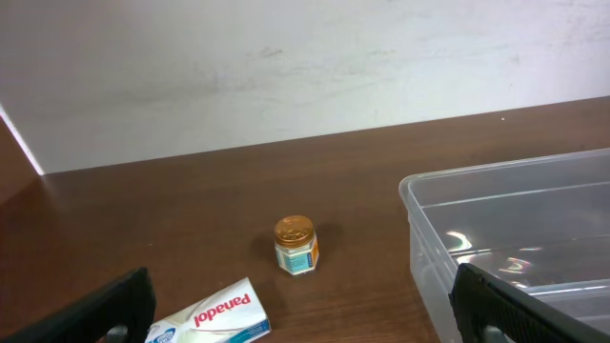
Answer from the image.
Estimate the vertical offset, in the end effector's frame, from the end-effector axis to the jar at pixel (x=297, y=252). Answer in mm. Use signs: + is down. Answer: 135
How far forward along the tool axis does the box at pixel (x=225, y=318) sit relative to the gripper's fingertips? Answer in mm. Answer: 108
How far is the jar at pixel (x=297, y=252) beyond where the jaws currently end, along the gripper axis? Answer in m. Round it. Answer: 0.17
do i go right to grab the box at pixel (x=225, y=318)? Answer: No
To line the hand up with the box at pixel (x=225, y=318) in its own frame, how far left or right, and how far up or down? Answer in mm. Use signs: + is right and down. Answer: (-66, 152)
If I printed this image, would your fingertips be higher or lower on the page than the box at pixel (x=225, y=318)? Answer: Higher
